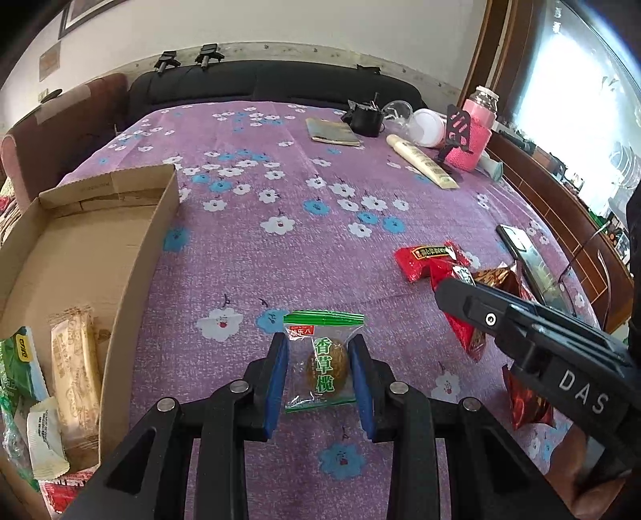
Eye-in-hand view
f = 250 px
Input: The spot at column 120, row 238 is less than 12 centimetres from camera, true? Yes or no?
Output: no
Input: Give the depth of the spot at column 429, row 235 relative to the camera. Report lengths in centimetres.
Output: 23.0
Input: Less than 17 centimetres between the lens and the spot at column 519, row 228? Yes or no?
Output: no
Input: Tell me if the spot at column 434, row 407 is farther away than the spot at column 505, row 399. Yes or no?
Output: no
Input: Compute the depth of the spot at column 259, row 127 in camera coordinates. Report lengths in centimetres.
Output: 35.4
Input: distance from camera to the spot at column 281, row 79, in centimetres?
Output: 100.0
